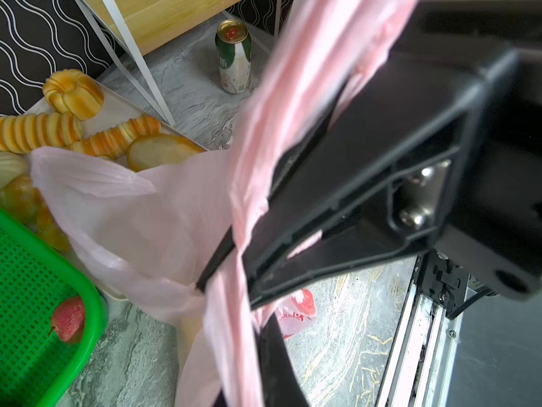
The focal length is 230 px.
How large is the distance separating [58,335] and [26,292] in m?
0.105

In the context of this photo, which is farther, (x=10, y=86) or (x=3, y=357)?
(x=10, y=86)

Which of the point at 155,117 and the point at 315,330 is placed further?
the point at 155,117

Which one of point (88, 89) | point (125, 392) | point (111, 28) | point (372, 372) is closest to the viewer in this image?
point (111, 28)

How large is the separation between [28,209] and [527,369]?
800 mm

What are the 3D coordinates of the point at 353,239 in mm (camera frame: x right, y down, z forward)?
(31, 12, 87)

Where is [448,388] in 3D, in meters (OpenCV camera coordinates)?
(0.263, 0.255, 0.363)

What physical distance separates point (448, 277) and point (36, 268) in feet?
2.169

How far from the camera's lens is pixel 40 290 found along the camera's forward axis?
1.097 feet

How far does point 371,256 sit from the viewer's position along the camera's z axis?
83 millimetres

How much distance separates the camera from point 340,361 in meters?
0.360

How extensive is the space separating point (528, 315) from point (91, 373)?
2.249 ft

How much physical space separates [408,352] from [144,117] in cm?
58.0

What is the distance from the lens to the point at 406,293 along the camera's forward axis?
400 millimetres

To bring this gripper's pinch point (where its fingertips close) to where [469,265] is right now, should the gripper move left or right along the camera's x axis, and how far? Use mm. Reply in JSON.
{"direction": "right", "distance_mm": 73}

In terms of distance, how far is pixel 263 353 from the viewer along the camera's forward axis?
0.070m

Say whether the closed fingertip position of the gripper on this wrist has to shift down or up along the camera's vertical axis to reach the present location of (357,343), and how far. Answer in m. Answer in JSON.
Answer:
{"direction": "down", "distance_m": 0.156}

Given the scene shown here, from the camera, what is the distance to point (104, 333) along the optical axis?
335 mm

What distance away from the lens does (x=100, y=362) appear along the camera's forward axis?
1.066 feet

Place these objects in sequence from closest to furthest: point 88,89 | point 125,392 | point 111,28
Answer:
point 111,28 → point 125,392 → point 88,89

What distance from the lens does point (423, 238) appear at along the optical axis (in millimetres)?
84

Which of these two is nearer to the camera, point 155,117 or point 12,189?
point 12,189

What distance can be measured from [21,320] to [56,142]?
26.2cm

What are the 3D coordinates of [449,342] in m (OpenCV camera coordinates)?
(0.280, 0.204, 0.381)

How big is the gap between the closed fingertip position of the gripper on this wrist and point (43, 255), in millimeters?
319

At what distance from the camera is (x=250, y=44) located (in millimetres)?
398

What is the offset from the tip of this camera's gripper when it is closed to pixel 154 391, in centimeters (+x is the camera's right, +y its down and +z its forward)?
(-15.7, 19.7, 22.6)
